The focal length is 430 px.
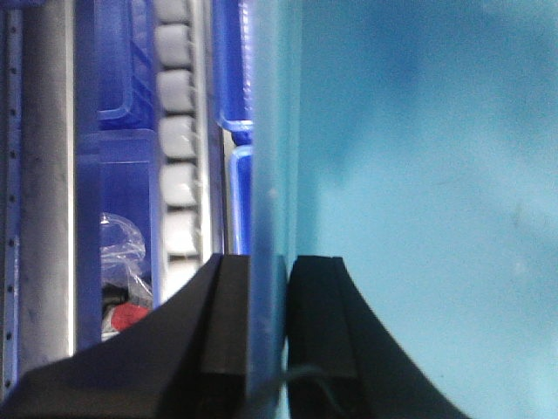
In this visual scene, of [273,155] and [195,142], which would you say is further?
[195,142]

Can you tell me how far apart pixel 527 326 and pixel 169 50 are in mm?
284

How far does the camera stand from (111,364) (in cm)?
6.6

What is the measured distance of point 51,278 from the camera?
269 mm

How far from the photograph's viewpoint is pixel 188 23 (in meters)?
0.327

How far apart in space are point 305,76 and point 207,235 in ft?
0.487

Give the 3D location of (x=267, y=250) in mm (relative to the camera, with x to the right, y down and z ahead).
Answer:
(0, 13, 94)

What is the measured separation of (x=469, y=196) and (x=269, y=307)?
134 millimetres

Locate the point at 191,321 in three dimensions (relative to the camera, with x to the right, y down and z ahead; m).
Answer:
(-0.015, 0.025, 0.083)

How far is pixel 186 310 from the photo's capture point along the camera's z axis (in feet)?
0.289

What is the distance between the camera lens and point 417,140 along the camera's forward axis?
0.187 metres

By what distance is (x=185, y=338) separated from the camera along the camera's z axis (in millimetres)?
76

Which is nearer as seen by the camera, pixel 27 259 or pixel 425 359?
pixel 425 359

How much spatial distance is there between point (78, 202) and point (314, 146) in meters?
0.170

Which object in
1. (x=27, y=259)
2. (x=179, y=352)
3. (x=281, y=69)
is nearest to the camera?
(x=179, y=352)

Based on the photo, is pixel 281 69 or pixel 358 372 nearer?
pixel 358 372

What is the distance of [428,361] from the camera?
0.198 m

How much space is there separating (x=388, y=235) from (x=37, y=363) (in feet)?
0.750

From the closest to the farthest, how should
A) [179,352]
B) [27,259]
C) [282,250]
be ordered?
[179,352] → [282,250] → [27,259]

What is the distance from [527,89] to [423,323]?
11.5cm

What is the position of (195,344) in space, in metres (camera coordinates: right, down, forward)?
(-0.013, 0.028, 0.078)

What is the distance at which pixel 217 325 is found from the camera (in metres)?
0.090

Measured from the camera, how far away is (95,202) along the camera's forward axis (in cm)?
29.6
